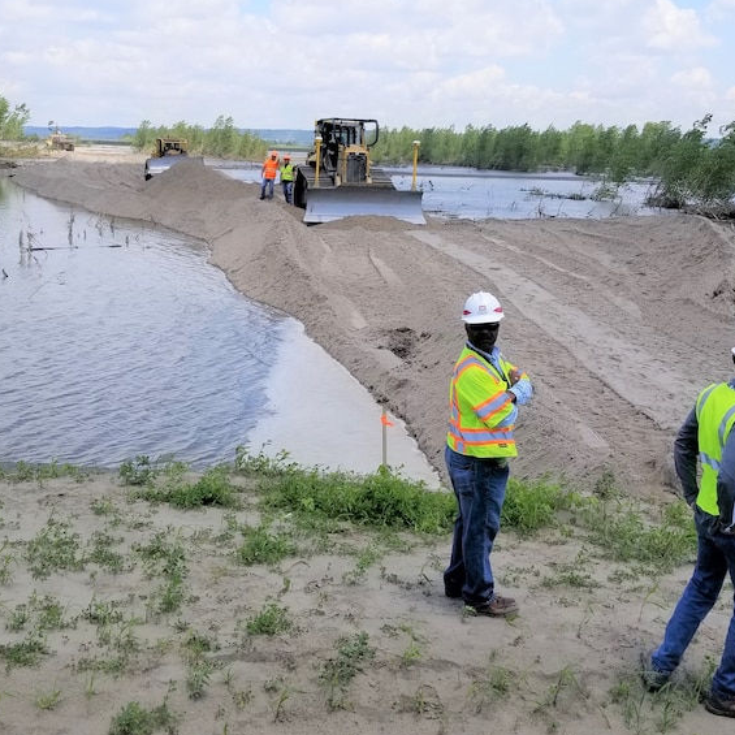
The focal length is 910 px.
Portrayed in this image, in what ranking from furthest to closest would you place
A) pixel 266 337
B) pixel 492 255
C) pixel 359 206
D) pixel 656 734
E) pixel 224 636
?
pixel 359 206 > pixel 492 255 > pixel 266 337 > pixel 224 636 > pixel 656 734

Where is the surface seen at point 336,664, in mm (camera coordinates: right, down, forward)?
(-167, 1582, 4825)

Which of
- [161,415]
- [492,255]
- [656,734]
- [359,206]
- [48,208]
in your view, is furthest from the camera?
[48,208]

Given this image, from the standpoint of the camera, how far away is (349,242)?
22.6 m

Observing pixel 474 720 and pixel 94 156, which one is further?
pixel 94 156

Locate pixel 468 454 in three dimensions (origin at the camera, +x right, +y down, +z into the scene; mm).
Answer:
(585, 503, 5230)

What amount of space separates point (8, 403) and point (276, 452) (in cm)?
364

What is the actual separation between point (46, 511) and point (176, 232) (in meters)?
23.3

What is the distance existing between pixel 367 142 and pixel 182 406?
67.2 ft

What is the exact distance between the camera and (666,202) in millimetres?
42866

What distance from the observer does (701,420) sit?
4507mm

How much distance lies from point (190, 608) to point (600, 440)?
5.07 meters

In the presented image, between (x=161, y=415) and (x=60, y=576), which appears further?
(x=161, y=415)

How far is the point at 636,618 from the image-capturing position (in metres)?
5.56

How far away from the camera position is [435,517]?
726 cm

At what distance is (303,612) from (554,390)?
590cm

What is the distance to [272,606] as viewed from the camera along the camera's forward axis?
17.3 ft

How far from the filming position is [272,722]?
433 centimetres

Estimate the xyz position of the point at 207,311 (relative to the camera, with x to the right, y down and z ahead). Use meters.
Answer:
(-3.05, -1.07, 17.31)

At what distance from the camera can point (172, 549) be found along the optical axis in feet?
20.8

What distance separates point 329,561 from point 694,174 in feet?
123

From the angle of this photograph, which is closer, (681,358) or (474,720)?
(474,720)

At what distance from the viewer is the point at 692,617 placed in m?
4.60
